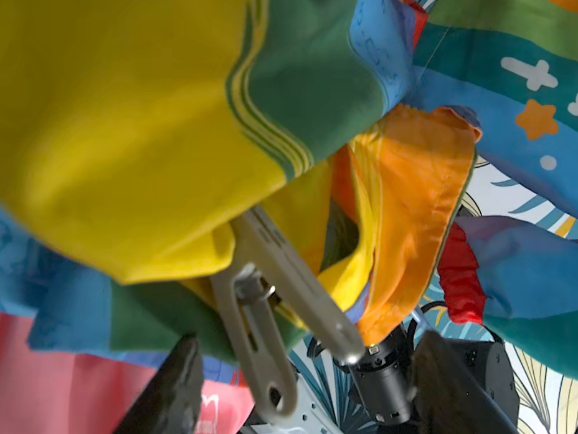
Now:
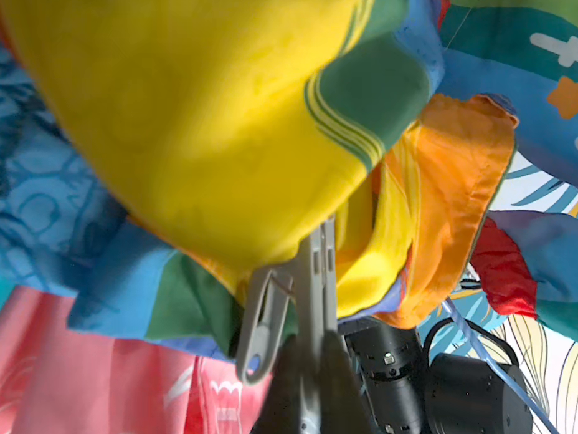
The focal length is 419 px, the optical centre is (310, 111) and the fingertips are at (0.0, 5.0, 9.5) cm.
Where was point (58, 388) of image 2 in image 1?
[17, 403]
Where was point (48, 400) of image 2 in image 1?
[7, 415]
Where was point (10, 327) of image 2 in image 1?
out of view
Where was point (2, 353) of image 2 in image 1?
out of view
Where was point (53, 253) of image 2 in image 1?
[7, 274]
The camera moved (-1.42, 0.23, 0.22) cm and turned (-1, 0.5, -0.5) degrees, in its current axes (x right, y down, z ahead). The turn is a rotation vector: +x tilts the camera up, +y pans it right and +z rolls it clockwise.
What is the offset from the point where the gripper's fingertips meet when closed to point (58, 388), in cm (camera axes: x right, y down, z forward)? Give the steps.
Match in image 1: (17, 403)
Lens distortion: small
Corrected for the turn = (17, 403) rotated by (1, -0.5, 0.5) degrees = (13, 391)
Shift in x = 13 - 58 = -45 px
Pixels from centre = 13 - 310 = -297 px
Depth = (focal length * move right - pixels from centre * move ahead) / shift = (419 * (-1.42) - (-297) * 0.22) / (-45) = (-594.98 - (-65.34)) / (-45) = -529.64 / (-45) = 11.8 cm
Right of the camera: about -7.1 cm
Down from the camera: about 7.3 cm
From the fingertips = (right, down, depth) - fingertips = (-7.1, 7.3, 11.8) - (0.0, 5.0, 9.5) = (-7.1, 2.3, 2.3) cm
Would closing now pinch that exact spot? no
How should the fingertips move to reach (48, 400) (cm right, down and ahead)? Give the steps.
Match in image 1: (7, 415)
Lens distortion: small
Corrected for the turn = (7, 415) rotated by (1, -0.5, 0.5) degrees = (3, 403)
Shift in x = 3 - 48 = -45 px
Pixels from centre = 3 - 310 = -307 px
Depth = (focal length * move right - pixels from centre * move ahead) / shift = (419 * (-1.42) - (-307) * 0.22) / (-45) = (-594.98 - (-67.54)) / (-45) = -527.44 / (-45) = 11.7 cm
Right of the camera: about -7.3 cm
Down from the camera: about 7.6 cm
From the fingertips = (right, down, depth) - fingertips = (-7.3, 7.6, 11.7) - (0.0, 5.0, 9.5) = (-7.3, 2.6, 2.2) cm
Would closing now pinch that exact spot? no
